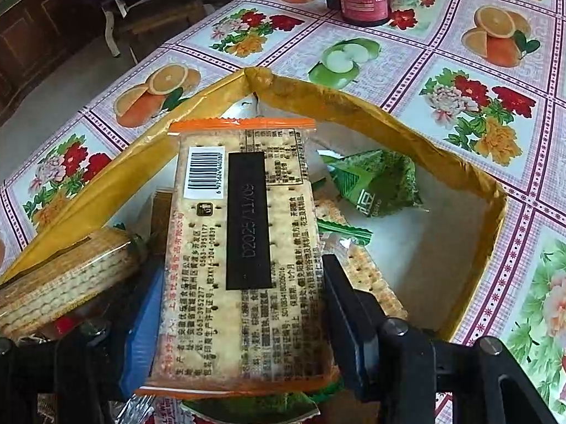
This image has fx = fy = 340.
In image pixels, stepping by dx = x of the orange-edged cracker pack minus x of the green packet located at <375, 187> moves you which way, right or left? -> left
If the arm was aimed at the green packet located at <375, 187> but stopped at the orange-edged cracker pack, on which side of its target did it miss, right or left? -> left
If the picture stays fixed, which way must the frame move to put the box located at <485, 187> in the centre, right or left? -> right
